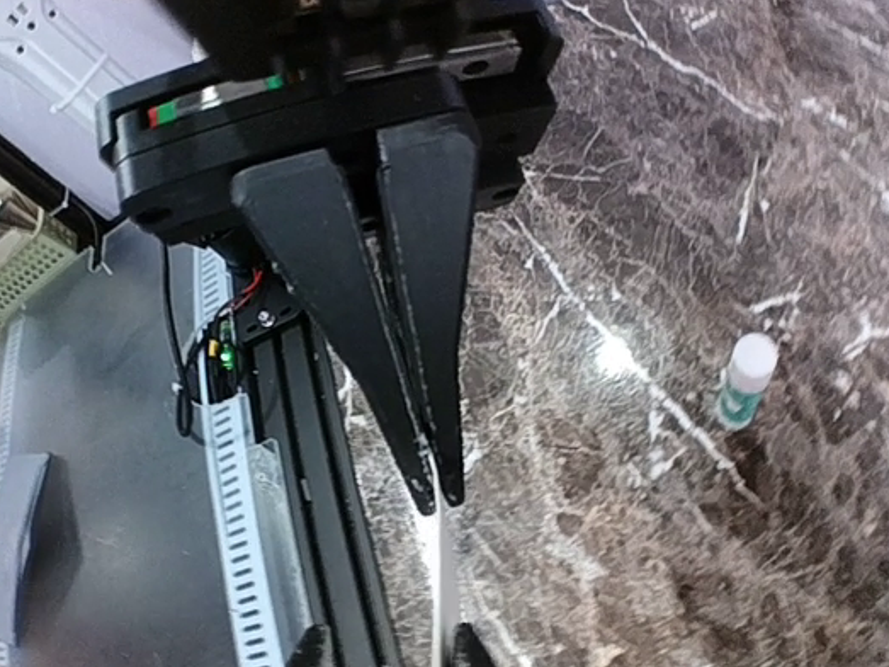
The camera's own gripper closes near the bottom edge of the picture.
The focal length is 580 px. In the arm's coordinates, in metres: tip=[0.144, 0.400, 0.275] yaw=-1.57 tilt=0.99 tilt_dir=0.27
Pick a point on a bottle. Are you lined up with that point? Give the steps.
Bottle: at (753, 359)
Spot straight below the gripper: (559, 632)
Error right in the picture ≈ 0.121 m
Error up in the picture ≈ 0.114 m
Picture right, in the arm's axes = (cos(yaw), sin(yaw)) = (cos(-1.57), sin(-1.57)) = (0.001, -1.000)
Picture up, in the arm's axes = (-sin(yaw), cos(yaw)) = (1.000, 0.001)
Move = error right * picture right + error up * picture up = 0.121 * (0.001, -1.000) + 0.114 * (1.000, 0.001) = (0.114, -0.121) m
New position = tip + move = (0.144, 0.400) + (0.114, -0.121) = (0.258, 0.279) m
Distance to move = sqrt(0.114^2 + (-0.121)^2) = 0.166 m
Lined up (within 0.02 m)? 0.166 >= 0.02, so no
